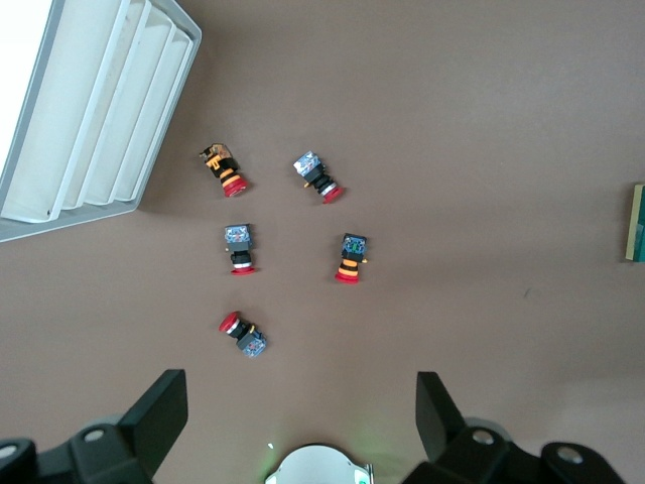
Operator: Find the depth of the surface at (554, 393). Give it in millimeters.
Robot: 688 mm
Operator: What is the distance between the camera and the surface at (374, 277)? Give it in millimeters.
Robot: 641 mm
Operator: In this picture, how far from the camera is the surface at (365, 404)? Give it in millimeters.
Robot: 689 mm
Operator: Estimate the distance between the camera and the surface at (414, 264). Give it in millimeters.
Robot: 637 mm
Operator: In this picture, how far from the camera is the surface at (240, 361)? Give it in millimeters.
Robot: 670 mm
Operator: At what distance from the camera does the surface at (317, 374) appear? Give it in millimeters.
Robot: 676 mm
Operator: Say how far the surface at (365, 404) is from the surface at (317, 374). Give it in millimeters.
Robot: 103 mm
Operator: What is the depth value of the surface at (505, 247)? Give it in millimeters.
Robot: 634 mm
